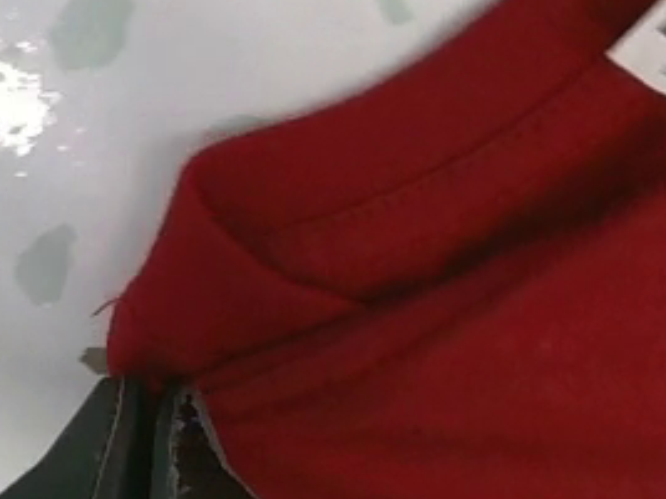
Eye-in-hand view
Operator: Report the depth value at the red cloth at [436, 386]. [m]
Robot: 0.150 m
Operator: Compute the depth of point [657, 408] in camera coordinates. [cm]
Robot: 15.6 cm
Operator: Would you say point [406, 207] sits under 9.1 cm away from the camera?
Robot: no
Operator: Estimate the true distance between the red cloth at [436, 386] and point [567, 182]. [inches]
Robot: 1.4 in
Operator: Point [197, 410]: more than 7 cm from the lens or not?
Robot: yes
